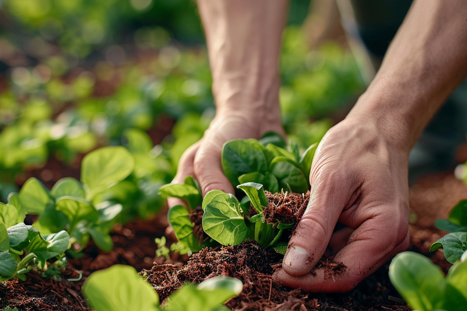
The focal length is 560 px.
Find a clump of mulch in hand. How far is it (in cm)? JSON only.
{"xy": [285, 207], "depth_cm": 47.0}
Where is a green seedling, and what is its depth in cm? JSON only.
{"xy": [81, 199], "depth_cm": 53.0}
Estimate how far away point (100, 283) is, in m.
0.37
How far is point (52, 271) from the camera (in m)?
0.52
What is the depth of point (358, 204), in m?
0.49
